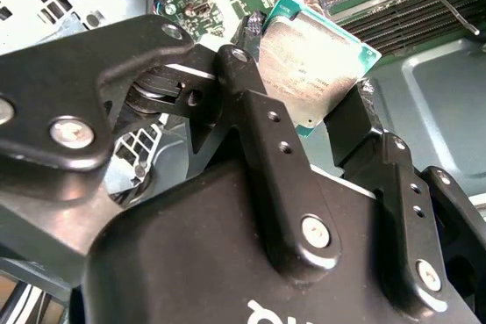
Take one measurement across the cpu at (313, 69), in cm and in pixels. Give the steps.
Real size: about 4.6 cm
Edge pixels: (264, 23), (343, 97)
Size in the image = sqrt((343 - 264)^2 + (97 - 23)^2) = 108 px
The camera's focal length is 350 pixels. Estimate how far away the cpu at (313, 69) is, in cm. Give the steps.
Distance = focal length * real size / size in the image = 350 * 4.6 / 108 = 14.9 cm
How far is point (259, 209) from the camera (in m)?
0.08
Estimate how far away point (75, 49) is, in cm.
7.8
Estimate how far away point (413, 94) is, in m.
0.26
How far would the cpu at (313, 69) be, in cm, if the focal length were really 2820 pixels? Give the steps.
Distance = focal length * real size / size in the image = 2820 * 4.6 / 108 = 120.1 cm
